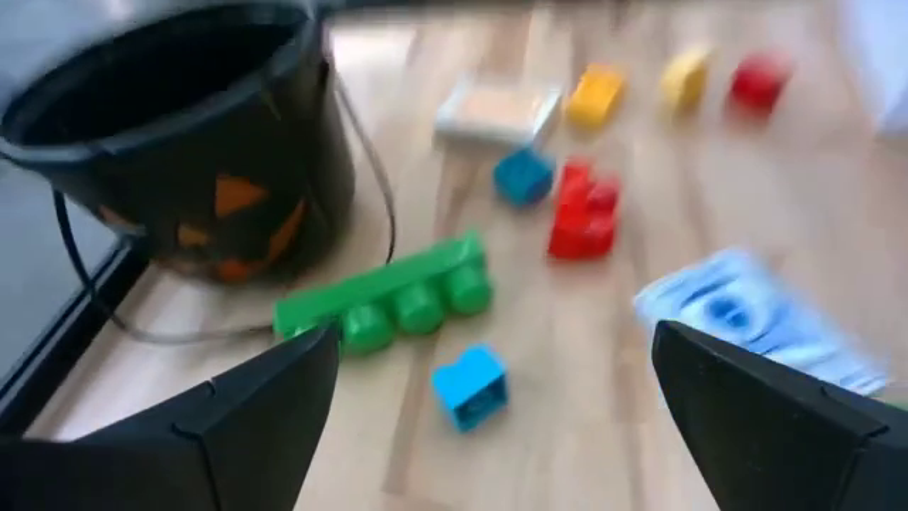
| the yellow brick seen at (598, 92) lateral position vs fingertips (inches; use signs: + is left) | -4.1 |
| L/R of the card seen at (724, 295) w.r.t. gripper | right |
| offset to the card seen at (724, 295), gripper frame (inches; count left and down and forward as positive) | (-5.1, +1.8, +4.9) |
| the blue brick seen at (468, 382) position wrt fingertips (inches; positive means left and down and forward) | (+0.2, +2.9, +3.5) |
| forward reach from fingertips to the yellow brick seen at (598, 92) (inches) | 12.0 |
